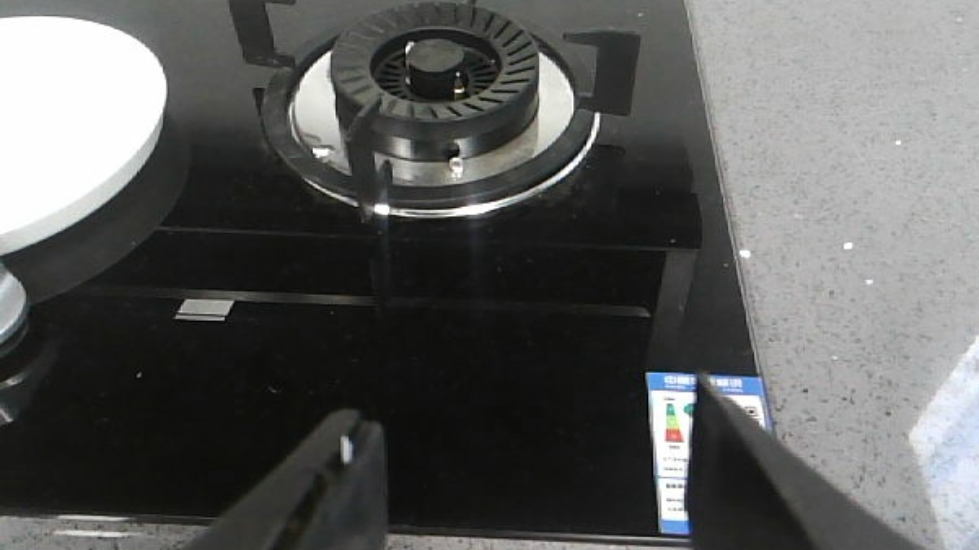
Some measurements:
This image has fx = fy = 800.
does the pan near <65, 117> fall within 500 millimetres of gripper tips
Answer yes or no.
Yes
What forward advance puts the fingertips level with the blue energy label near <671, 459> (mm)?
151 millimetres
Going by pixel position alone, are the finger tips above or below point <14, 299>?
Below
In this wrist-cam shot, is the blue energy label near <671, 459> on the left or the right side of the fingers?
Right
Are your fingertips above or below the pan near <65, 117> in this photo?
Below
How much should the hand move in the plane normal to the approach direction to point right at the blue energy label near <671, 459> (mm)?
Right by 53 millimetres / down by 107 millimetres
